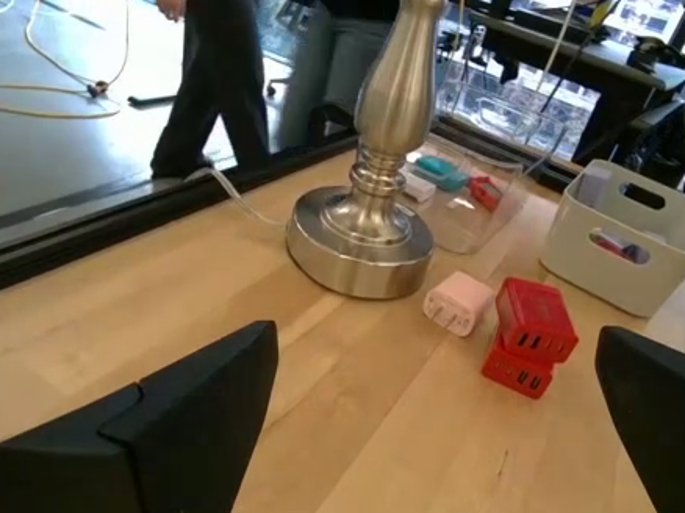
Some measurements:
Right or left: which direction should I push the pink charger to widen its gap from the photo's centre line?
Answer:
right
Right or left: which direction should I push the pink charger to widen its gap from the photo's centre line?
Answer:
right
